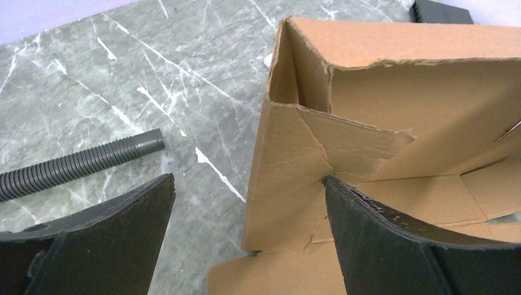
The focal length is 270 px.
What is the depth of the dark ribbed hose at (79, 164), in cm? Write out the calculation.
True size: about 2.3 cm
Endpoints: (76, 153), (83, 176)
Size in the image = sqrt((83 - 76)^2 + (176 - 153)^2) = 24 px
Depth = focal length * true size / size in the image = 270 * 2.3 / 24 = 25.9 cm
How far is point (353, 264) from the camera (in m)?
0.104
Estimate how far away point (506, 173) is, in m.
0.297
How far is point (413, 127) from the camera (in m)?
0.219
